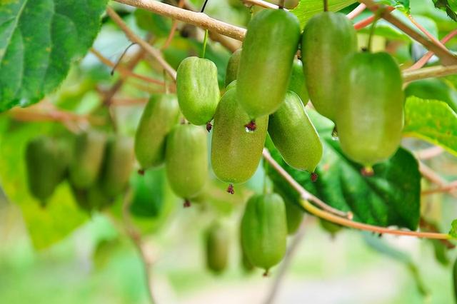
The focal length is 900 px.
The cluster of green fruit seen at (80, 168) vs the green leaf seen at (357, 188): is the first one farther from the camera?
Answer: yes
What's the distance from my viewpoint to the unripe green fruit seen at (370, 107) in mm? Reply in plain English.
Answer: Roughly 218 millimeters from the viewpoint.
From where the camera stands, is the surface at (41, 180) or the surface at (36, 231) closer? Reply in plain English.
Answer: Looks like the surface at (41, 180).
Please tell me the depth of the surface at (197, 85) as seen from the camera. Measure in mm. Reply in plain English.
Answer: I'd estimate 266 millimeters.
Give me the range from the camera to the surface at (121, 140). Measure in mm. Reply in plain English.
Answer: The depth is 419 millimeters.
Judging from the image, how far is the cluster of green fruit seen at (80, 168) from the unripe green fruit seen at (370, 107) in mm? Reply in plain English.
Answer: approx 208 millimeters
